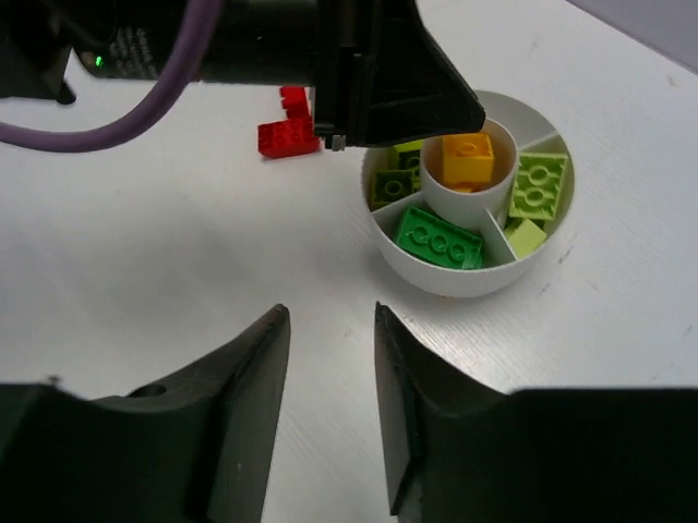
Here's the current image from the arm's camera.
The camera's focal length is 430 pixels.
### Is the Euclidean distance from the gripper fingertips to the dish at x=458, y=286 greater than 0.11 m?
yes

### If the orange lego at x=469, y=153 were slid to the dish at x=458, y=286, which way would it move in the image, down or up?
down

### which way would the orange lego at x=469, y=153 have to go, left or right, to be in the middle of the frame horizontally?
left

